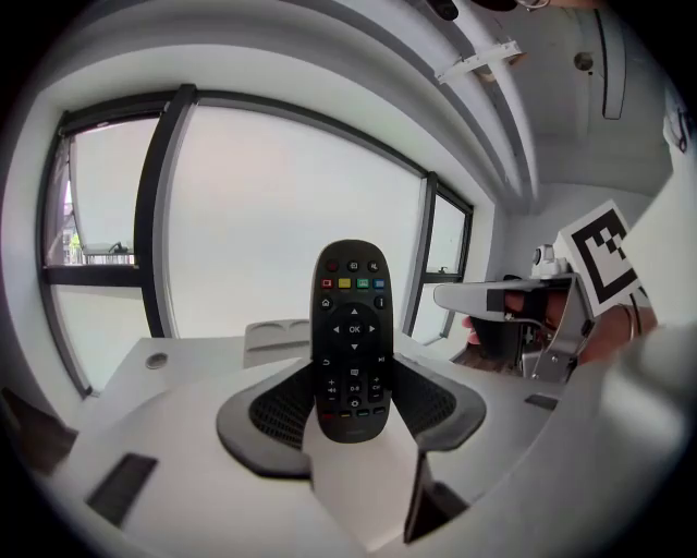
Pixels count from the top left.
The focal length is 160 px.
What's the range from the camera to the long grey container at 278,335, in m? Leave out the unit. 0.346
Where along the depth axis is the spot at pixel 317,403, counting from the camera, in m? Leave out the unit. 0.082
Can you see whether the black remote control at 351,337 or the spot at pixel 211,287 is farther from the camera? spot at pixel 211,287
